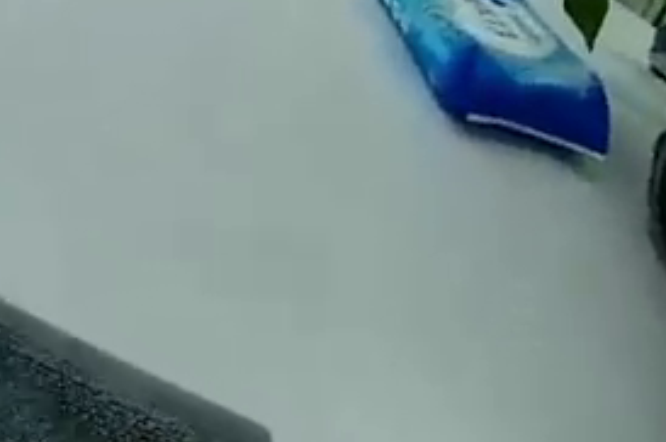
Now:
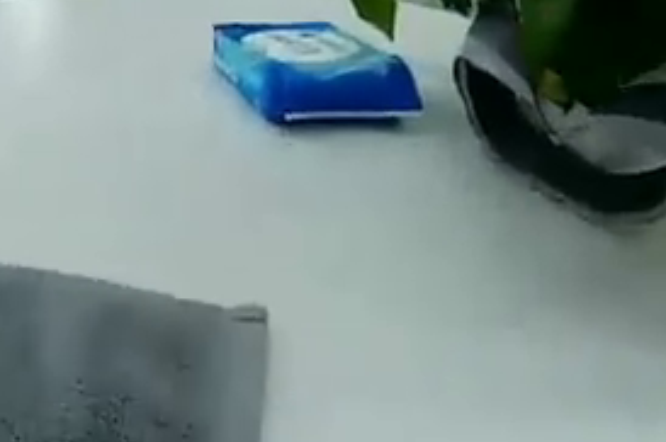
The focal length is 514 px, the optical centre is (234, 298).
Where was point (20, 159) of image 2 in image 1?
[129, 71]
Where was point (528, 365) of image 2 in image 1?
out of view
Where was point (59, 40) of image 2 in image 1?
out of view
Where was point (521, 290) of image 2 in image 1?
out of view
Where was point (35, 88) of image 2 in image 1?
out of view
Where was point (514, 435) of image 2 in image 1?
out of view
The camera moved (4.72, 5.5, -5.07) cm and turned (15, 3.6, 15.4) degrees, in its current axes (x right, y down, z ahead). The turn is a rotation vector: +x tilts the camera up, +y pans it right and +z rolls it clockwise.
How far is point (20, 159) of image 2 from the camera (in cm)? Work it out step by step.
Same point in image 1: (129, 71)
Lens distortion: too large to triangulate
Estimated depth ≈ 27.6 cm
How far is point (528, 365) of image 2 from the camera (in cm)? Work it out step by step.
Same point in image 1: out of view, so can't triangulate
Estimated depth ≈ 16.6 cm
